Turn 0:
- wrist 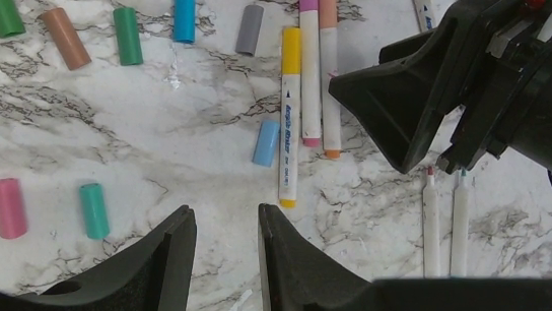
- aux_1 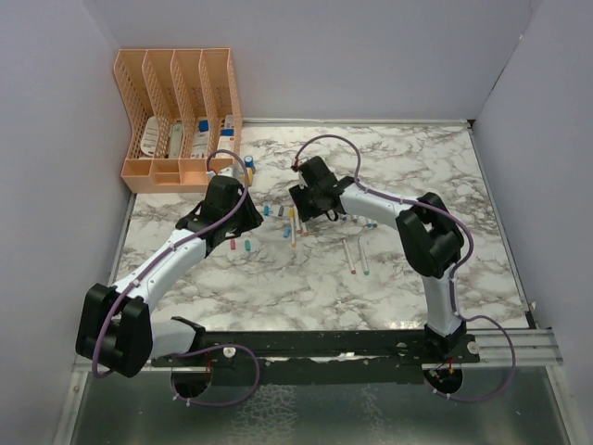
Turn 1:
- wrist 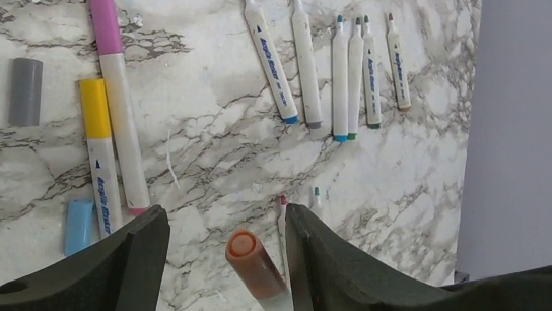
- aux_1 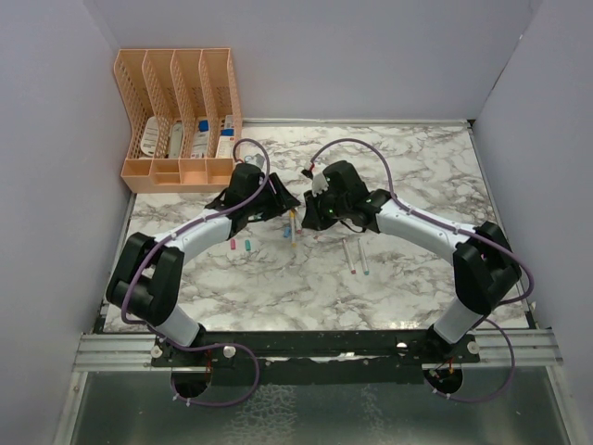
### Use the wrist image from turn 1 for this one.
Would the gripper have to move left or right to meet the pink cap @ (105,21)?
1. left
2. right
1

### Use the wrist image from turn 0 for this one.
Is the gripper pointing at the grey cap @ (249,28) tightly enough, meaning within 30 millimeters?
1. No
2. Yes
2

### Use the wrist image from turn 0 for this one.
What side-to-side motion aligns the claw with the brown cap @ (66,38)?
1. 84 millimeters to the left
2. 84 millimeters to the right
1

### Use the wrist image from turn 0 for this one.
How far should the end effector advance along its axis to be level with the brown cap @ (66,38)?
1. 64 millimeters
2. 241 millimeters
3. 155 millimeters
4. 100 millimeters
4

